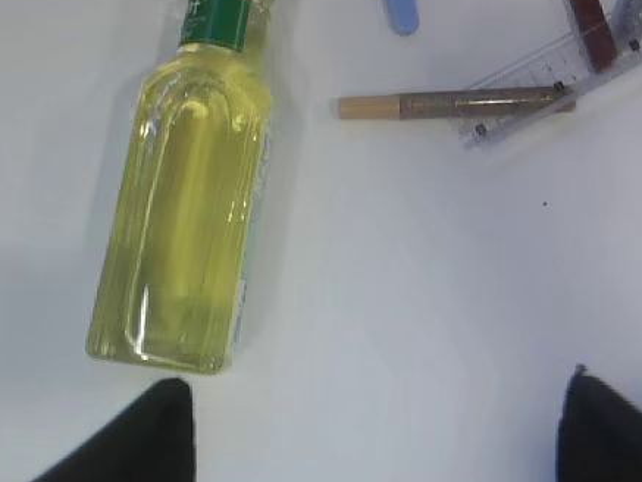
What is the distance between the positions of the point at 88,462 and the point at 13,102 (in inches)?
12.91

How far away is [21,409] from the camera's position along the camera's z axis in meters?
0.357

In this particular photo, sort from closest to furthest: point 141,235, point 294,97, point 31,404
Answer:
point 141,235
point 31,404
point 294,97

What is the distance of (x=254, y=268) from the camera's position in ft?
1.219

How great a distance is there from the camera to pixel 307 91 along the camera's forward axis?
0.387 m

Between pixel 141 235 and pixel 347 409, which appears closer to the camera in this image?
pixel 141 235

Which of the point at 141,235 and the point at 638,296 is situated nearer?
the point at 141,235

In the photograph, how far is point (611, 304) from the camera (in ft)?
1.232

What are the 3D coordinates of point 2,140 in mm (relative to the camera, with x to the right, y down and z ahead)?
(-159, -51, 375)

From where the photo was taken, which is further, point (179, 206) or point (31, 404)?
point (31, 404)

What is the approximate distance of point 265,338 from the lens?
366 mm

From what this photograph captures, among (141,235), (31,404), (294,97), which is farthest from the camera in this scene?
(294,97)

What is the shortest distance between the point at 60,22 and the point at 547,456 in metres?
0.335

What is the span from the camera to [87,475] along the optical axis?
8.9 cm

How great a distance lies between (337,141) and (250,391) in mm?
136

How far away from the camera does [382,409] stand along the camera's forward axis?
36.3 centimetres

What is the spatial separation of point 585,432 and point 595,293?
11.50 inches

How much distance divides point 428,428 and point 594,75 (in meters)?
0.207

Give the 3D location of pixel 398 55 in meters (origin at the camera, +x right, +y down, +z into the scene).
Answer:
(0.043, -0.101, 0.392)

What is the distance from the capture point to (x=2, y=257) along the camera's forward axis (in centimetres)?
36.7

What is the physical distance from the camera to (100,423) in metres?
0.357

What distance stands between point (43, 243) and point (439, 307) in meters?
0.201

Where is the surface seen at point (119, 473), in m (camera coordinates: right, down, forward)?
(-0.024, 0.028, 0.090)
